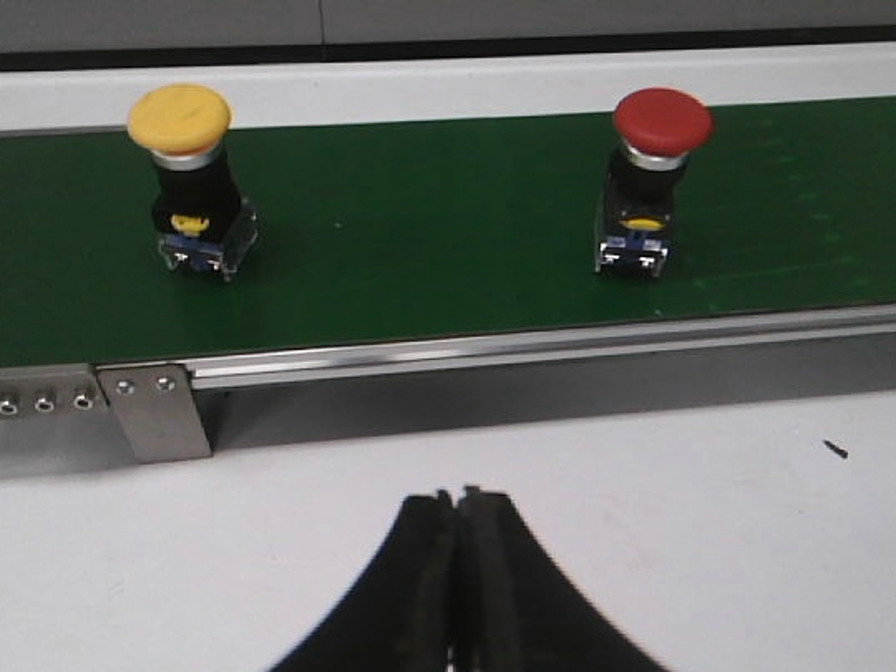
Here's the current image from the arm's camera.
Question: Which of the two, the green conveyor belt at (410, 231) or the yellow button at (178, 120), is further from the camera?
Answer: green conveyor belt

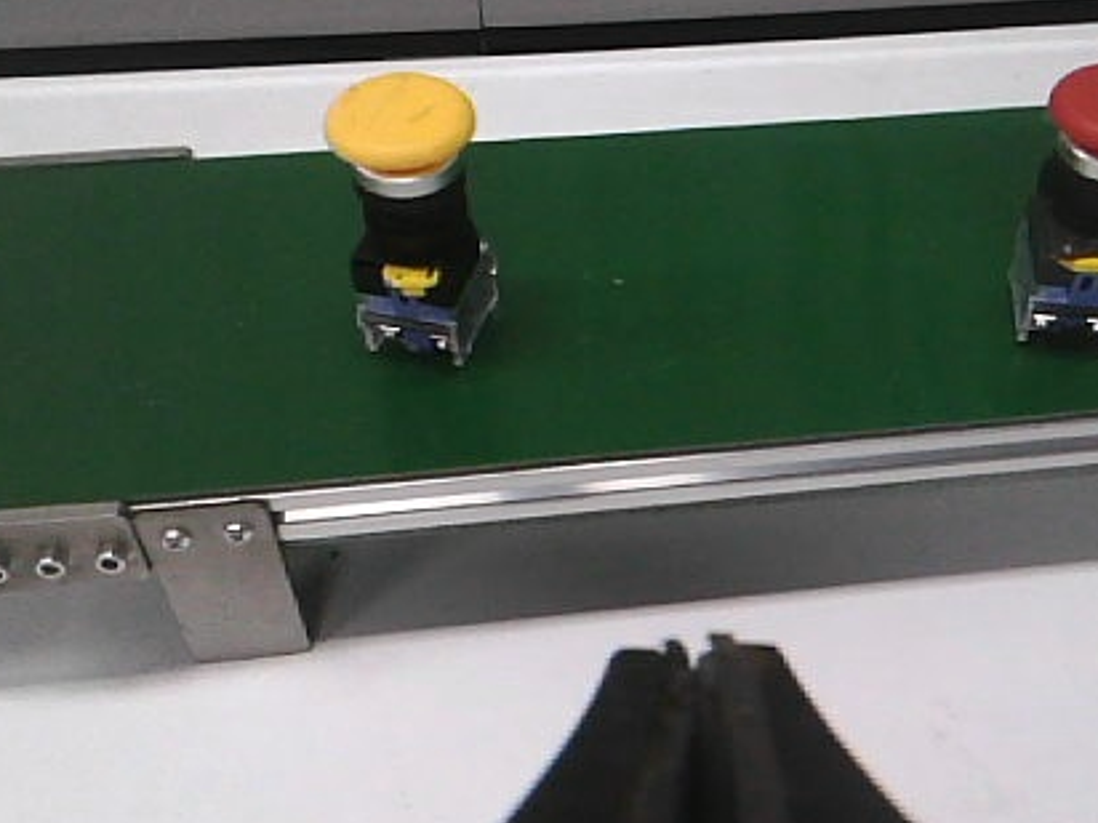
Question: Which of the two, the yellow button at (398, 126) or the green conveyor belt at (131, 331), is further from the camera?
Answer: green conveyor belt

